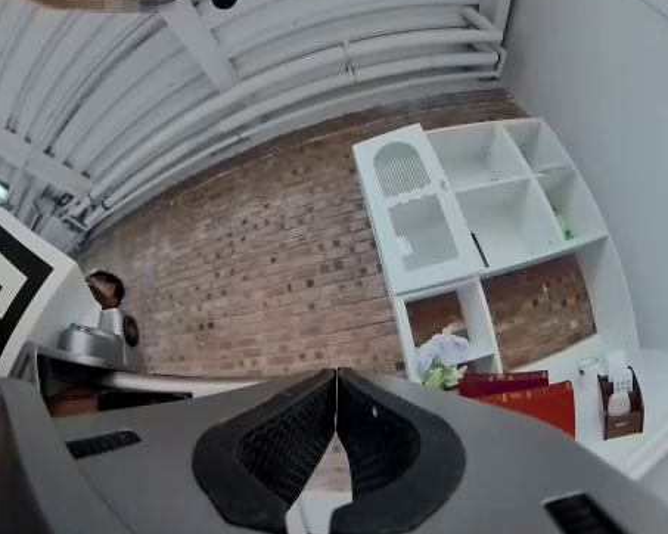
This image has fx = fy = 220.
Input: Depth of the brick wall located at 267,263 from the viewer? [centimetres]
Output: Depth: 121.1 cm.
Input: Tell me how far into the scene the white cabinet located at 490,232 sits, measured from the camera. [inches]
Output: Its depth is about 35.7 in.
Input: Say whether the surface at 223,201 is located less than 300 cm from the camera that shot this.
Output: yes
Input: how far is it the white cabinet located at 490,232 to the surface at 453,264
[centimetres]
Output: roughly 42.7 cm
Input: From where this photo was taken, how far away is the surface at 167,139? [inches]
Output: 45.7 in, roughly.
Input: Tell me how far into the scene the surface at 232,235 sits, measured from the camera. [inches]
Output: The camera is 51.8 in from the surface at 232,235.
